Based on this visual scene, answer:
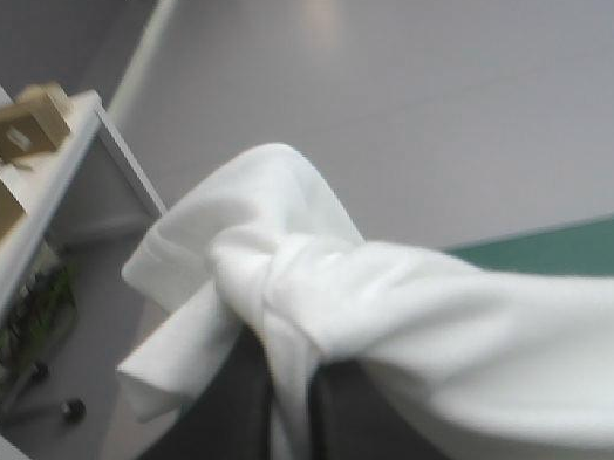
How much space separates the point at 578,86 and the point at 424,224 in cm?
77.4

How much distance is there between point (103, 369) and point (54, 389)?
0.187 m

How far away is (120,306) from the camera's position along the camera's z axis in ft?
7.275

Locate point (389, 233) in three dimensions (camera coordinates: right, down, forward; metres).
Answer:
(0.261, 0.011, 1.845)

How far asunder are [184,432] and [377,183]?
1.996 meters

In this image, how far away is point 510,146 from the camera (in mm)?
1937

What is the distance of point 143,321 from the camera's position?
2104mm

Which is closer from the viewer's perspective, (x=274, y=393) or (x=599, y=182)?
(x=274, y=393)

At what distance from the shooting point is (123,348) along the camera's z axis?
2.041 meters

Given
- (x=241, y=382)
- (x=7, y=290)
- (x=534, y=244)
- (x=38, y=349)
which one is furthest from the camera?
(x=38, y=349)

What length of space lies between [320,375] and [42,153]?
201.9cm

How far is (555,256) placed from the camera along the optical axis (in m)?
0.656

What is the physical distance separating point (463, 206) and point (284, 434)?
1788mm

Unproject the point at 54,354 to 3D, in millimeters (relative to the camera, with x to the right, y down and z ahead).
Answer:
(-931, 458, 2144)

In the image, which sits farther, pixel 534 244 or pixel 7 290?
pixel 7 290

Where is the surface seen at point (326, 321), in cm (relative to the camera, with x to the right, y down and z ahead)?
(0.3, 1.5, 9.9)

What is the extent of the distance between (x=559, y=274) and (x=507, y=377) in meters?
0.570

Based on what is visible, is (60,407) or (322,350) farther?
(60,407)

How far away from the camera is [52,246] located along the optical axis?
8.624 ft

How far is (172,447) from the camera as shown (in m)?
0.073

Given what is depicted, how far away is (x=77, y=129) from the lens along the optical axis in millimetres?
1980

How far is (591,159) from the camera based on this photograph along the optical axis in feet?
5.792

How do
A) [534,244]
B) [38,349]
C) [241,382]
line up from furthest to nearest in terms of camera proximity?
[38,349]
[534,244]
[241,382]
